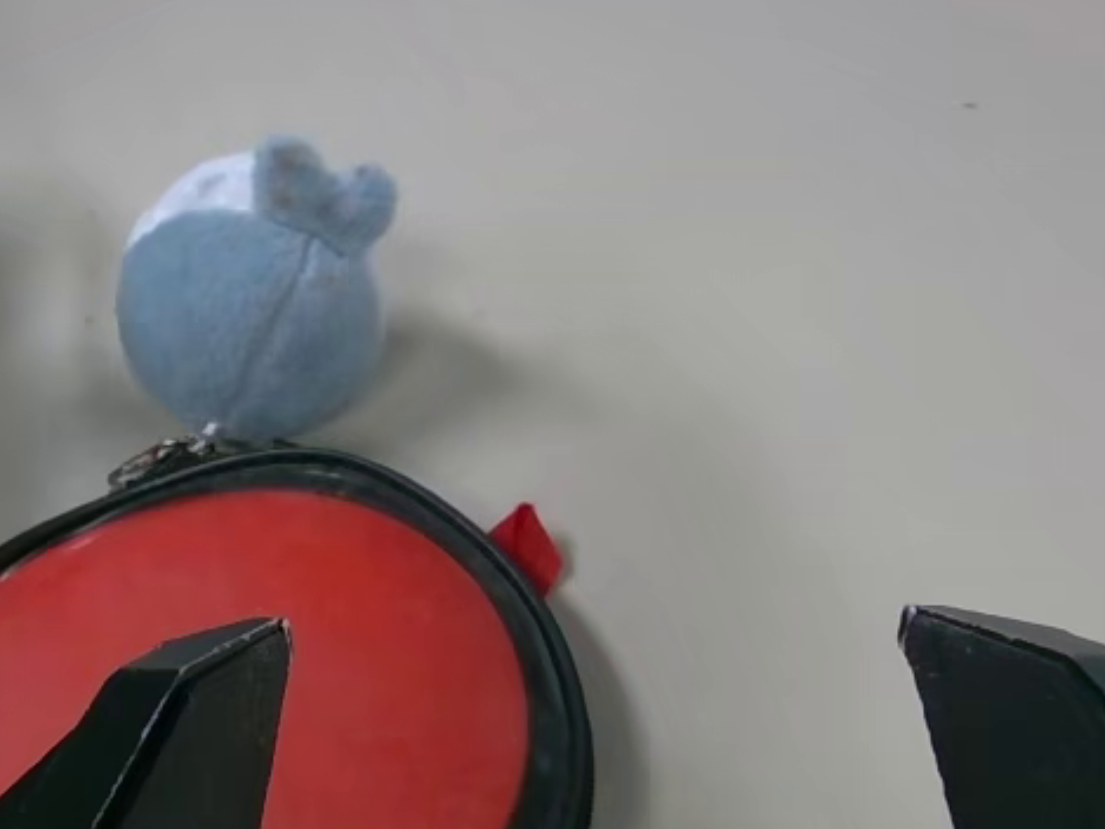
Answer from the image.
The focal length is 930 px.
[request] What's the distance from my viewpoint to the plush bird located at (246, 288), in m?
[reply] 0.254
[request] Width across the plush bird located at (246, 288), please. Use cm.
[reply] 7.3
